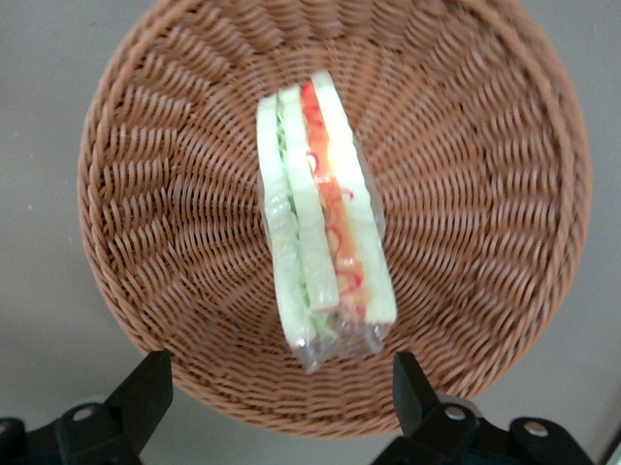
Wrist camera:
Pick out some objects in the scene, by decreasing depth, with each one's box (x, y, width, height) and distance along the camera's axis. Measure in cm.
1. brown wicker basket: [79, 0, 512, 437]; 23.8 cm
2. wrapped sandwich: [257, 72, 140, 299]; 15.0 cm

